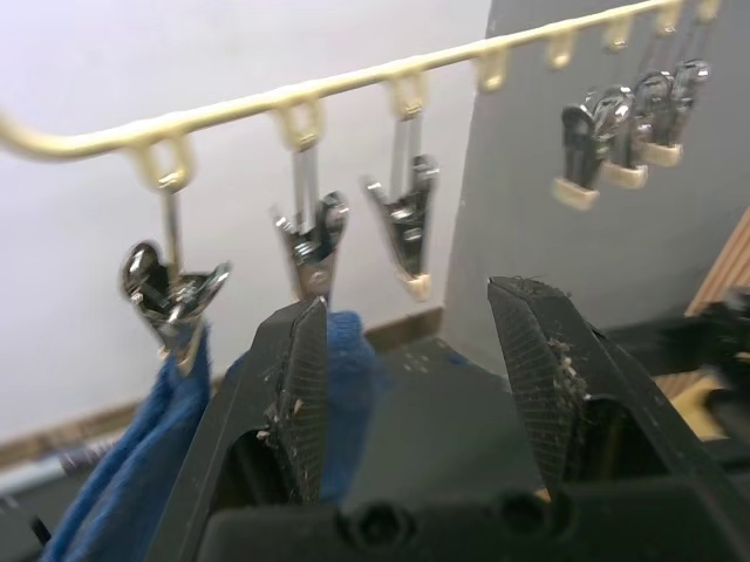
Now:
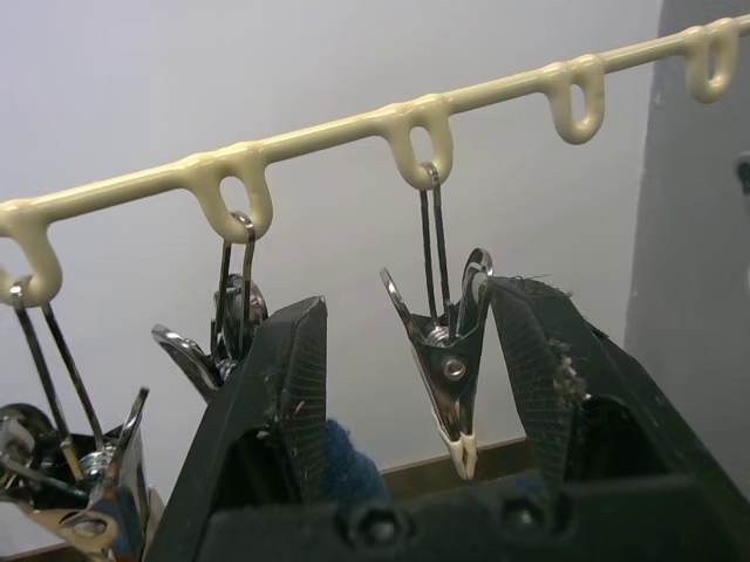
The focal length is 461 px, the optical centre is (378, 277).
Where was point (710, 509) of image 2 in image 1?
on the gripper
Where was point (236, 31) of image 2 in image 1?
out of view
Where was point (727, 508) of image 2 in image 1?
on the gripper
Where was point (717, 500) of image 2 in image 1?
on the gripper
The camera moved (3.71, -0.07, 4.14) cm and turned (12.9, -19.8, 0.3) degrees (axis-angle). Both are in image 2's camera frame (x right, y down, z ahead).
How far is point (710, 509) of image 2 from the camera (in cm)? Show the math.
In image 1: it moves with the camera, so can't triangulate
Depth by eye: about 5.1 cm
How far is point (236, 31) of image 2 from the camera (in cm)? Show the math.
In image 1: out of view, so can't triangulate
Depth by eye: about 61.9 cm
